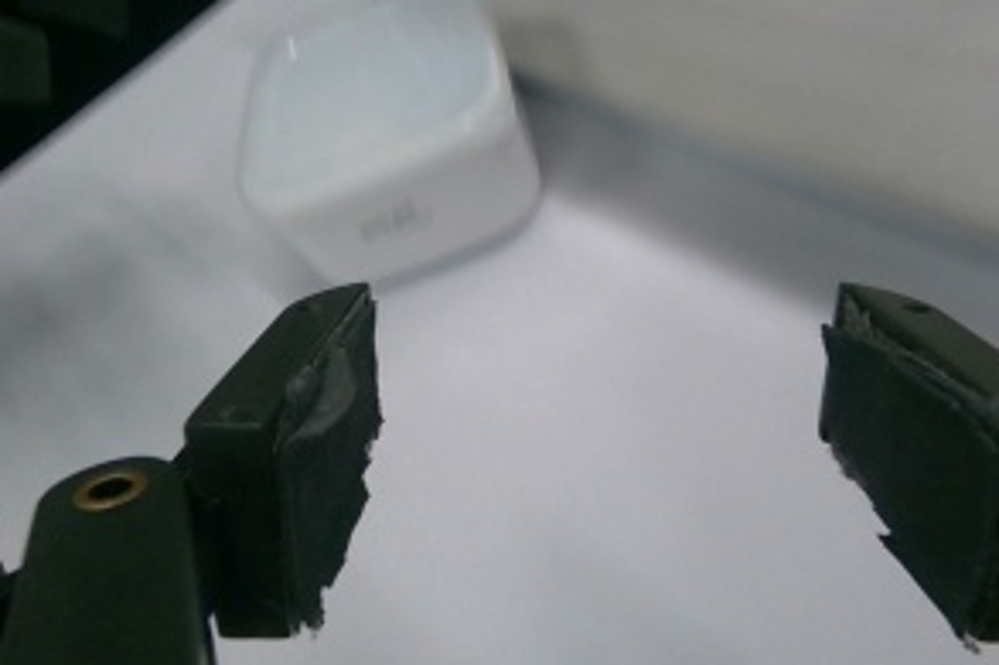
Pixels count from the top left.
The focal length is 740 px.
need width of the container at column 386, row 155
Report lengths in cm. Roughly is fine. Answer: It's about 11 centimeters across.
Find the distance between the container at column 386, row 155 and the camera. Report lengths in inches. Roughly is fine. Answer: The camera is 10 inches from the container at column 386, row 155.
